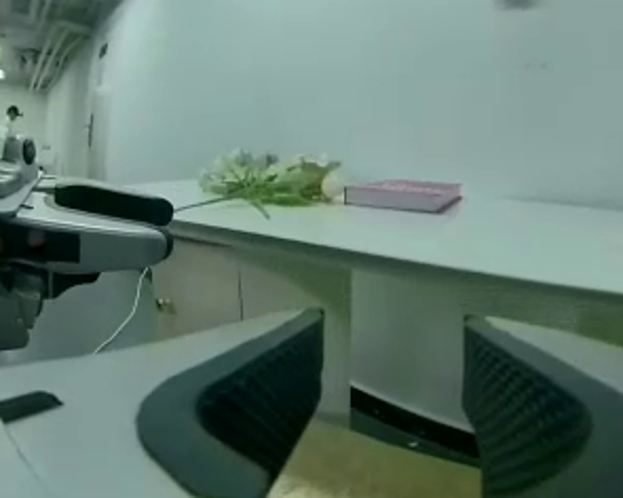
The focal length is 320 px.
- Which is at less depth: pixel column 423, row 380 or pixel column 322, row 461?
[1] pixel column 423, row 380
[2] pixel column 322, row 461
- 2
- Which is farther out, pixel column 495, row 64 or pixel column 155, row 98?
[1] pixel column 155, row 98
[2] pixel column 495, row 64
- 1
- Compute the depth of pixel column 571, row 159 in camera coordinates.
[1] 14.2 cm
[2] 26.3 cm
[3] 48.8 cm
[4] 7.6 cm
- 3
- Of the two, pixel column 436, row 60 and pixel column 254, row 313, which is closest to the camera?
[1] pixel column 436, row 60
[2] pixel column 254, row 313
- 2
